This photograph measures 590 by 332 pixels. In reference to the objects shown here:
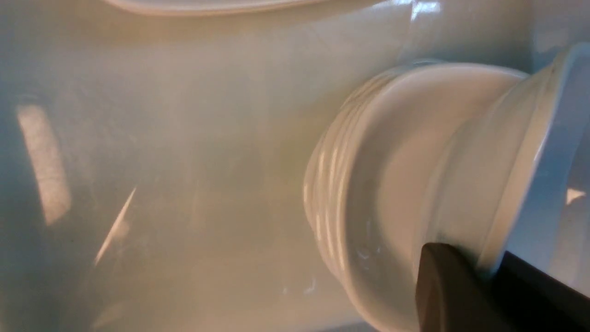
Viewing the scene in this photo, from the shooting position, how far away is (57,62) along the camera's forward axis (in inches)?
8.11

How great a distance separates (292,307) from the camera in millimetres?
254

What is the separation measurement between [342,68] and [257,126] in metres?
0.06

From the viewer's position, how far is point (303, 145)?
0.24m

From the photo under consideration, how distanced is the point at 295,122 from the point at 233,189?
52 mm

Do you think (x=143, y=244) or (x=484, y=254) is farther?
(x=143, y=244)

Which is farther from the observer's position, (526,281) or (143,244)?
(143,244)

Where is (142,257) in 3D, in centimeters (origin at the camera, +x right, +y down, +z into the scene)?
(-8.5, 4.7, 23.1)

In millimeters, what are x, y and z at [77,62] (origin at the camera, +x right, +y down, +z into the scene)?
(-109, -54, 208)

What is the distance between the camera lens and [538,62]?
0.26 m

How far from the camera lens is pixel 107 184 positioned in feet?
0.72

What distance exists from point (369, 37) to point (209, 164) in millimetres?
114

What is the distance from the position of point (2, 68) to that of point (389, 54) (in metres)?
0.20

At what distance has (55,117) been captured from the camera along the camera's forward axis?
0.689ft

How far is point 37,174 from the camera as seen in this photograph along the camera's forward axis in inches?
8.38

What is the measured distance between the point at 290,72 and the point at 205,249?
0.11 meters

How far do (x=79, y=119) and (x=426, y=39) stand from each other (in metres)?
0.19

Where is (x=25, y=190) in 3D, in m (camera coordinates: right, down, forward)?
(-0.138, 0.010, 0.213)

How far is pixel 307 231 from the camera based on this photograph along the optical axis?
24.7 centimetres

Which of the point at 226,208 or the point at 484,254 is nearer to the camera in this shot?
the point at 484,254

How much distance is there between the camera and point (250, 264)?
24.4 cm
